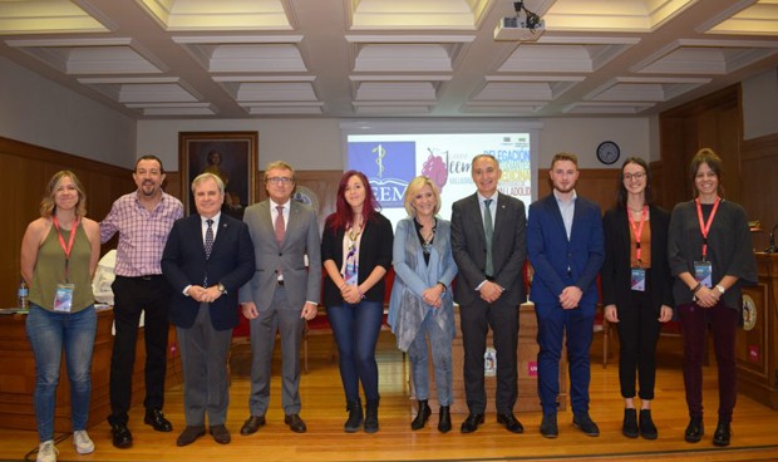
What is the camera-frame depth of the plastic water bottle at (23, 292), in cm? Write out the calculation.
Edges: (22, 278), (22, 311)
Real span parallel to the image plane ≈ 21.0 cm
Span in the image = 311 - 278 = 33 px
Focal length ≈ 560 px
Depth = focal length × real span / span in the image = 560 × 21.0 / 33 = 356.4 cm
